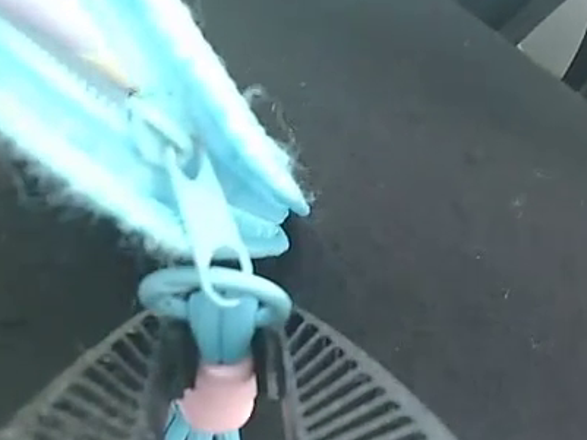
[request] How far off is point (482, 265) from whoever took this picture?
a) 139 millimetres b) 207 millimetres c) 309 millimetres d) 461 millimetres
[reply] c
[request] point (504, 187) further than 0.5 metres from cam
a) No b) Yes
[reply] a
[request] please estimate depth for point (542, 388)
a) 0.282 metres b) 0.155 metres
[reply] a
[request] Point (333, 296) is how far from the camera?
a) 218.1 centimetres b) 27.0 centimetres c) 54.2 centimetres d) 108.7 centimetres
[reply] b
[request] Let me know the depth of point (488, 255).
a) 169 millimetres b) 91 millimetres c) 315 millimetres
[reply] c
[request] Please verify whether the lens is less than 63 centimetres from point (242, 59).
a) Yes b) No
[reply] a
